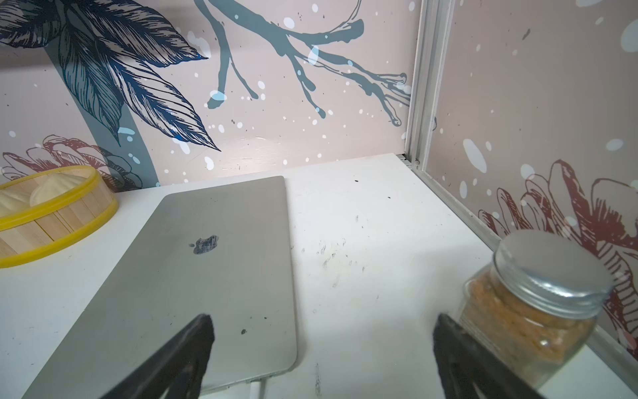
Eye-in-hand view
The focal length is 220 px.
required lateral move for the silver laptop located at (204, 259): left
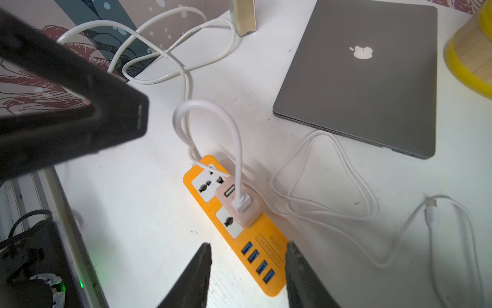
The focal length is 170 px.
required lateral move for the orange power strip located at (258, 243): right
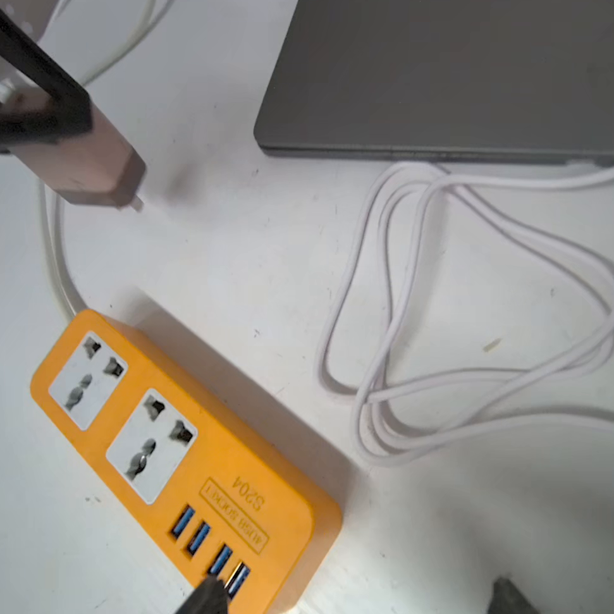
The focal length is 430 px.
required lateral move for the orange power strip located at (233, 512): left
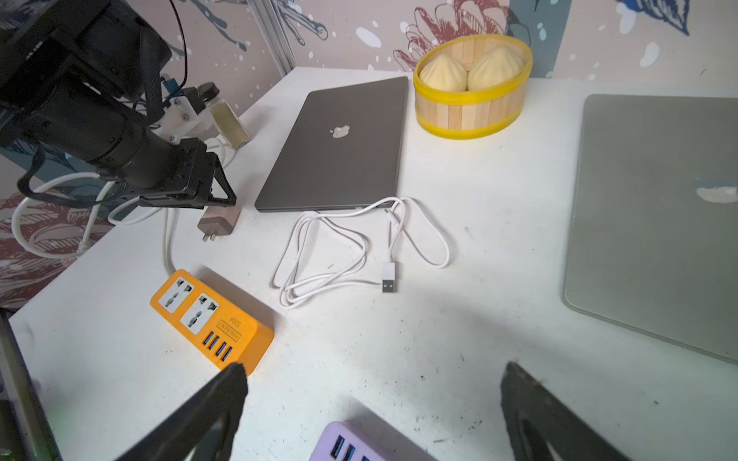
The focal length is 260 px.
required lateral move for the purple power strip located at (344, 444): left
